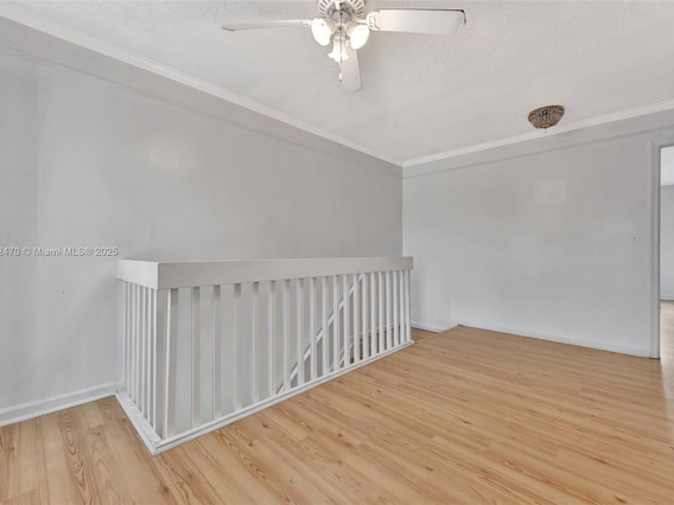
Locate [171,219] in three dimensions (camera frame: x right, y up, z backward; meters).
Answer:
(-1.32, 0.26, -2.45)

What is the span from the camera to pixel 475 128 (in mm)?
3408

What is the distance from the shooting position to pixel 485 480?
51.7 inches

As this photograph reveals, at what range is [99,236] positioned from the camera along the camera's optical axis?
214cm

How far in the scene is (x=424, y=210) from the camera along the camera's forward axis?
14.9 ft

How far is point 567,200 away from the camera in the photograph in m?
3.28

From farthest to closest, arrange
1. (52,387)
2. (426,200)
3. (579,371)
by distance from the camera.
(426,200) > (579,371) > (52,387)

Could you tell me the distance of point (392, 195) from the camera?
4621 mm

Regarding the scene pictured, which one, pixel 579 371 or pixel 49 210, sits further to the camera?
pixel 579 371

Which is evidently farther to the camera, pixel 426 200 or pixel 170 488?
pixel 426 200

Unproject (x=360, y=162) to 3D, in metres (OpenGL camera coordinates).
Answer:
(0.32, 1.21, -4.10)

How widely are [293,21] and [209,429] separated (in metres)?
2.25

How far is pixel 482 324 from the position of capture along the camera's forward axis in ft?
12.8

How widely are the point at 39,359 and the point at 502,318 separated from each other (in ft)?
14.2

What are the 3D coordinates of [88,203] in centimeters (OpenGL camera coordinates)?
(-168, 33, -210)

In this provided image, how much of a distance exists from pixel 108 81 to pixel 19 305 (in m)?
1.58

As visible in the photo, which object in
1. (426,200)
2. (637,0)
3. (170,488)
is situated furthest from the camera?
(426,200)

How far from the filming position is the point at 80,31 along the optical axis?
6.64 ft

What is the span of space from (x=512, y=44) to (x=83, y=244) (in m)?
3.17

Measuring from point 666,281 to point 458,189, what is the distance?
20.2ft

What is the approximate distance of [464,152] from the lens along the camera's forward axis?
4.06m

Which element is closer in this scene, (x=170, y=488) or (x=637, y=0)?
(x=170, y=488)

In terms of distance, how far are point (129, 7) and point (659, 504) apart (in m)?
3.52
